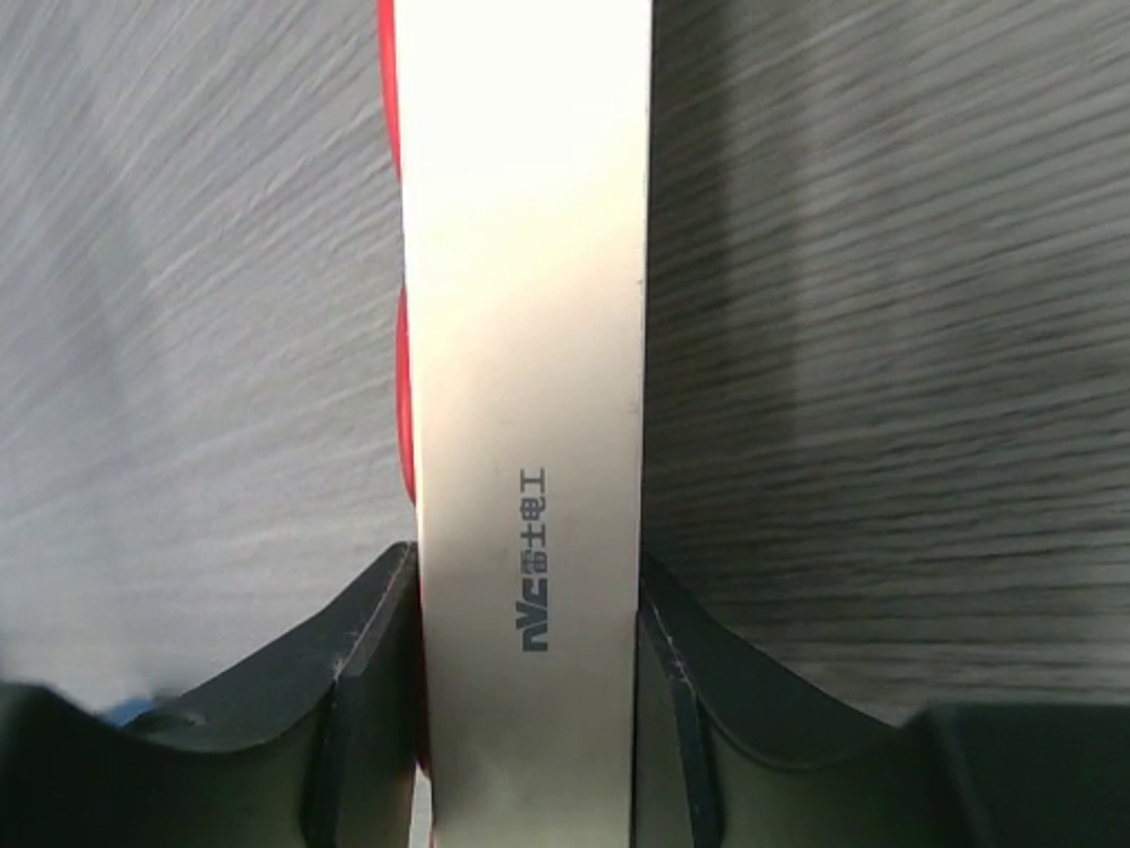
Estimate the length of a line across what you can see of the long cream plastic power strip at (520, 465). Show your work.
Physical size ≈ 2.7 cm
Endpoints: (417, 465), (639, 465)
Size in pixels = 639 - 417 = 222 px
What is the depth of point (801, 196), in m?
0.120
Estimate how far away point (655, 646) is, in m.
0.104
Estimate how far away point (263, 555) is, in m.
0.254
